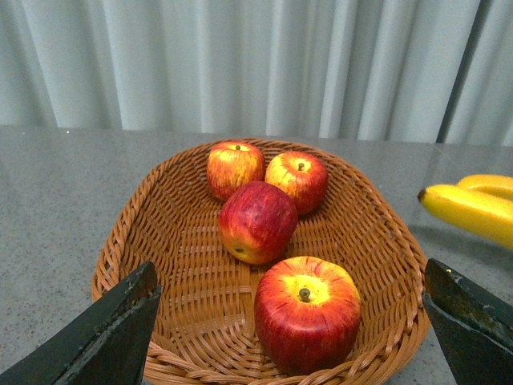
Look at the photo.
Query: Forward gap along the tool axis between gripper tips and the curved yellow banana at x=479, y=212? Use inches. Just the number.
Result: 6.5
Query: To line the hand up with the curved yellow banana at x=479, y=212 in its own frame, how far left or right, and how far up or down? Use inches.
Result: 7.7 to the right; 3.5 down
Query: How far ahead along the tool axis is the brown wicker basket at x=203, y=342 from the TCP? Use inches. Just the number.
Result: 2.7
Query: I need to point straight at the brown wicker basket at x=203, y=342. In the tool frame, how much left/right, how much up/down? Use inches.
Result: 1.8 to the left; 5.3 down
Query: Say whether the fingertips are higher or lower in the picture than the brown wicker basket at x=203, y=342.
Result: higher
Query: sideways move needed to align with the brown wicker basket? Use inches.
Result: 1.8 to the left
